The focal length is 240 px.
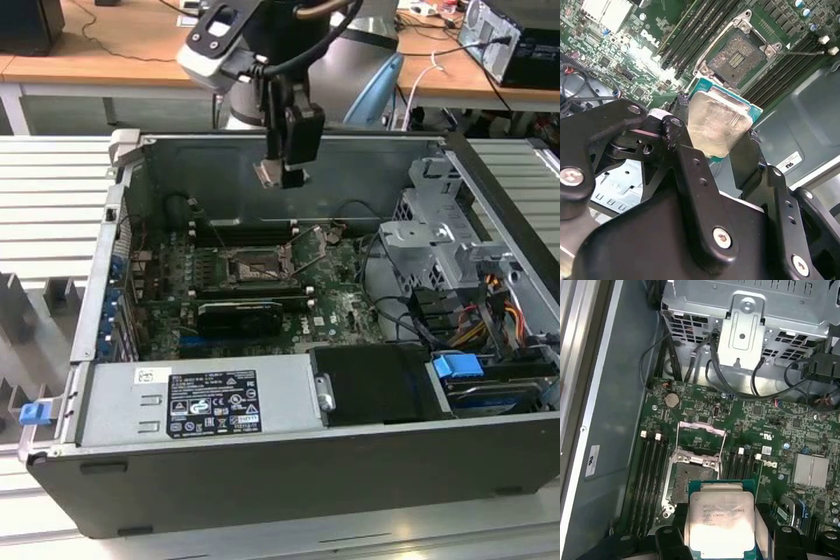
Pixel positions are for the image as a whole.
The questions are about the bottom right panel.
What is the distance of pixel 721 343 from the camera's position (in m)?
0.26

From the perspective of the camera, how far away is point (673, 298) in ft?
0.89

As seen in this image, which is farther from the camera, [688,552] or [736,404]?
[736,404]

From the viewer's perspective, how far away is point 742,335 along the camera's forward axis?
0.858ft

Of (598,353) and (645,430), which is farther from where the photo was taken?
(645,430)

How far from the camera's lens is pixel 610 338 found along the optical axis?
20.2 centimetres

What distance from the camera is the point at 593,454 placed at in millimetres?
231

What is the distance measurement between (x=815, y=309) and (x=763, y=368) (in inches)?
4.35

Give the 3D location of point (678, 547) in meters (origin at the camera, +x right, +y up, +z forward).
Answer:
(-0.009, -0.053, 0.096)

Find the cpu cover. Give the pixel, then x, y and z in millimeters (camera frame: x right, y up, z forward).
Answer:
[701,427], at (2, -11, 337)

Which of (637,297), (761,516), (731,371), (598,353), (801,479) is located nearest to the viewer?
(761,516)

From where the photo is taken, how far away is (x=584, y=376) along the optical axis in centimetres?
19.6

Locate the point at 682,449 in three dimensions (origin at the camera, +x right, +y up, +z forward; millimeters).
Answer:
(-25, -41, 333)

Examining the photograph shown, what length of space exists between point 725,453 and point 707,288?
0.683 feet

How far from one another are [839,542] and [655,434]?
0.27 metres

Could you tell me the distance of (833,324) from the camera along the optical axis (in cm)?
22.4

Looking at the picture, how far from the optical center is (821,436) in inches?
12.84

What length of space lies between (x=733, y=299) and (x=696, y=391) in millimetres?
129
